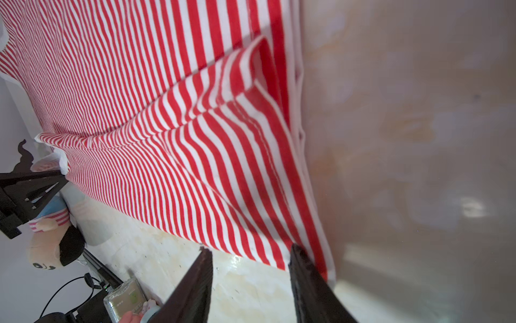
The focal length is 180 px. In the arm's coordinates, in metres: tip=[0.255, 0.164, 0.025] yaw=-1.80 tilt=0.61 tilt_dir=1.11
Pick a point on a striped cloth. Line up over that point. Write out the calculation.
Striped cloth: at (162, 86)
Spot straight below the gripper: (262, 241)
Offset right in the image ≈ -0.071 m
Offset up in the image ≈ 0.079 m
Image right, in the arm's axes = (cos(yaw), sin(yaw)) = (cos(-1.80), sin(-1.80)) = (-0.227, -0.974)
Image up, in the arm's axes = (-sin(yaw), cos(yaw)) = (0.974, -0.227)
Move = offset right · image right + offset up · image up = -0.071 · (-0.227, -0.974) + 0.079 · (0.974, -0.227) = (0.093, 0.051) m
New position = tip + move = (0.255, 0.164) + (0.093, 0.051) = (0.348, 0.215) m
Distance to move = √(0.093² + 0.051²) = 0.106 m
Lined up before moving (within 0.02 m)? 0.106 ≥ 0.02, so no
